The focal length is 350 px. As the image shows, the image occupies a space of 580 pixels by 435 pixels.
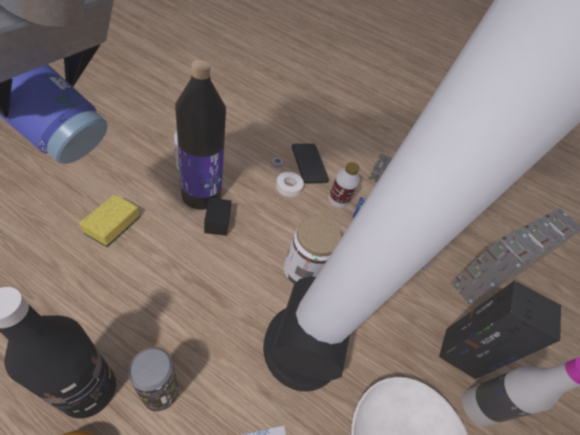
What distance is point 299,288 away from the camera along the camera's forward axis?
55.6cm

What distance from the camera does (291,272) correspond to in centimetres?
67.9

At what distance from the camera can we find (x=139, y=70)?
1052mm

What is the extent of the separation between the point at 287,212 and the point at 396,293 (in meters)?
0.294

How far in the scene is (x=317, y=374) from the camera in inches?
20.97

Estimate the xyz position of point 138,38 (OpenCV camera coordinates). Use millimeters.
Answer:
(-498, -588, 1162)

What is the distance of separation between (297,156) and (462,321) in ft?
1.765

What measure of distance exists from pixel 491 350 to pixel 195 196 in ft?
2.005

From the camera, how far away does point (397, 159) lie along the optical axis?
0.280 m

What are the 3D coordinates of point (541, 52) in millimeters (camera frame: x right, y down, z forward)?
(125, -82, 176)

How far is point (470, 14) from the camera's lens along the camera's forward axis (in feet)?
6.388

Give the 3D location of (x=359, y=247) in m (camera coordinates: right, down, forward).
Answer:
(0.067, 0.029, 0.339)

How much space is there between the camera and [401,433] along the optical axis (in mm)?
570

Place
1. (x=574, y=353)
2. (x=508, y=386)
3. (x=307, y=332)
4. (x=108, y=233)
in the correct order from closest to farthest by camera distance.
(x=307, y=332) < (x=508, y=386) < (x=108, y=233) < (x=574, y=353)

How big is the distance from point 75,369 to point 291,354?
265 mm

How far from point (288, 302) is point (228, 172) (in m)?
0.416

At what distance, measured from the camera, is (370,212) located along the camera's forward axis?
0.317 metres

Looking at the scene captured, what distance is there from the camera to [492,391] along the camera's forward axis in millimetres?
557

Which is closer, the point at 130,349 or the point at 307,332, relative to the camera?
the point at 307,332

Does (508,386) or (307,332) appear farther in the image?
(508,386)

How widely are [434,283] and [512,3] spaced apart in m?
0.672

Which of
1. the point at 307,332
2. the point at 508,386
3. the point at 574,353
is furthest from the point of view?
the point at 574,353

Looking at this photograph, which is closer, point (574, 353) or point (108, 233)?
point (108, 233)
